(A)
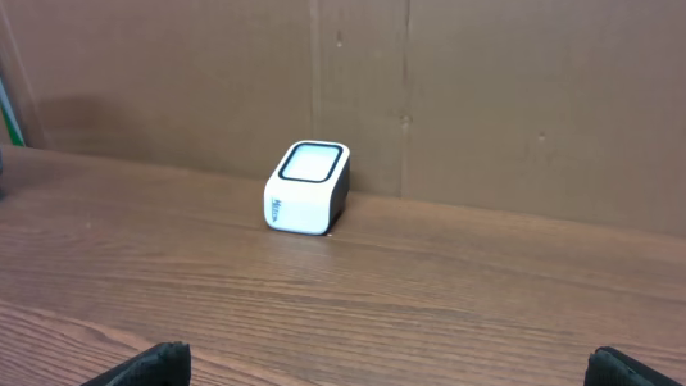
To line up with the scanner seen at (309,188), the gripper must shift left.
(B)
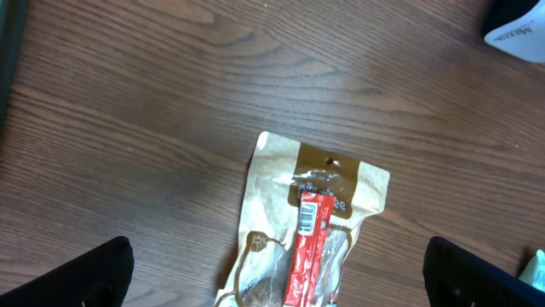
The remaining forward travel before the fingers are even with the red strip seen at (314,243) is 13.4 centimetres.
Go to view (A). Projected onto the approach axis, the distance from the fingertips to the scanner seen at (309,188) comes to 41.1 centimetres.
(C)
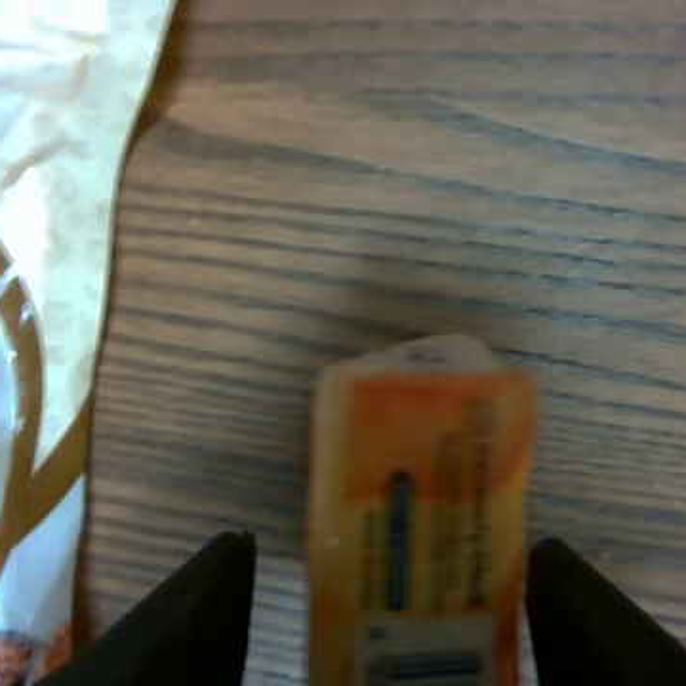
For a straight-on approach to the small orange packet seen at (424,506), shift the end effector 0.4 centimetres to the right and 2.1 centimetres up.
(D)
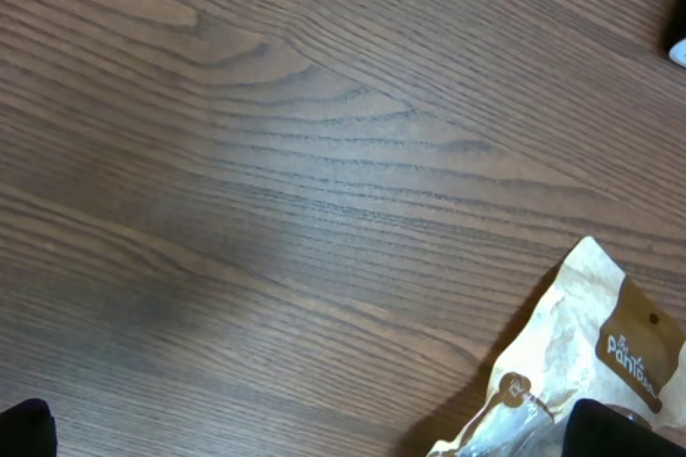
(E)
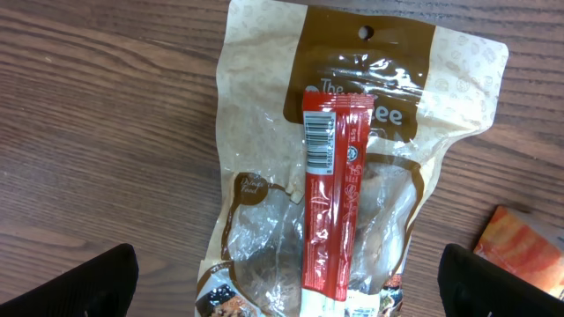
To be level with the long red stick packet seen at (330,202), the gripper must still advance 5.8 centimetres.
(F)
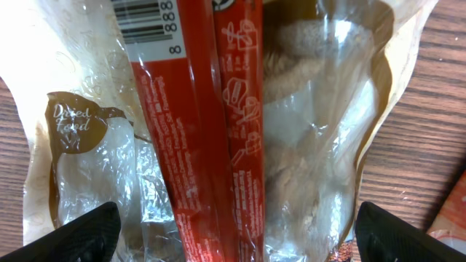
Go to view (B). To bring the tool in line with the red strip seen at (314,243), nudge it right.
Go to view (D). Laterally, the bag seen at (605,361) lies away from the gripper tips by 21.2 centimetres to the right.
